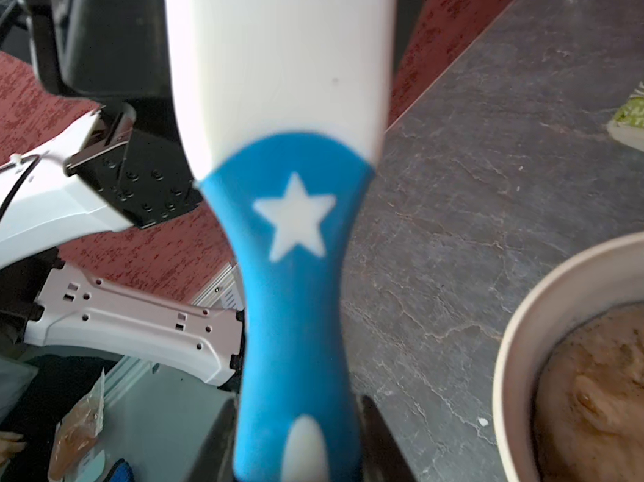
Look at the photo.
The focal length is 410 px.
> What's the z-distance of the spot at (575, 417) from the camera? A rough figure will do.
29 centimeters
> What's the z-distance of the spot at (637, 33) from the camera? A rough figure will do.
52 centimeters
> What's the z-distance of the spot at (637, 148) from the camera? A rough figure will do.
46 centimeters
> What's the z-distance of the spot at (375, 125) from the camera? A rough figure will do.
6 centimeters
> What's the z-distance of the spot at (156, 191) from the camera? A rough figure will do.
22 centimeters
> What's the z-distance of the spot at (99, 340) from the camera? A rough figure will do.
37 centimeters
